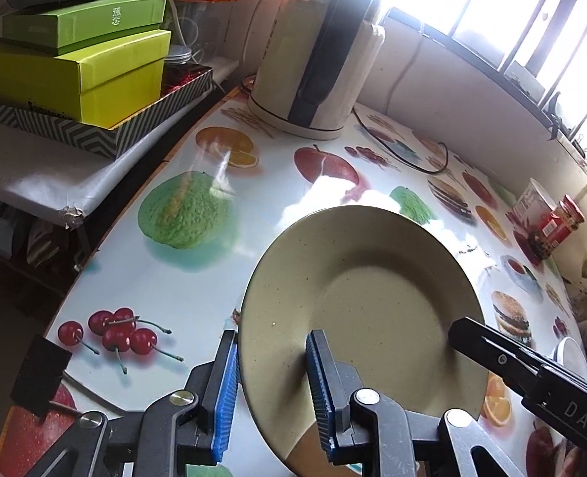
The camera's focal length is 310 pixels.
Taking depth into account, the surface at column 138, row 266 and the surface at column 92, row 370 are 0.083 m apart.
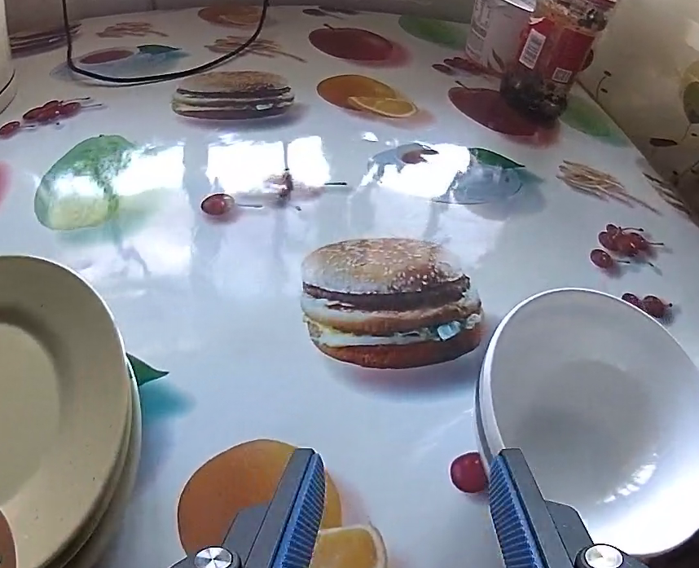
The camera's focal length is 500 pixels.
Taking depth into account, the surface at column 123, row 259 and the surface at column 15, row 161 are 0.142 m apart.
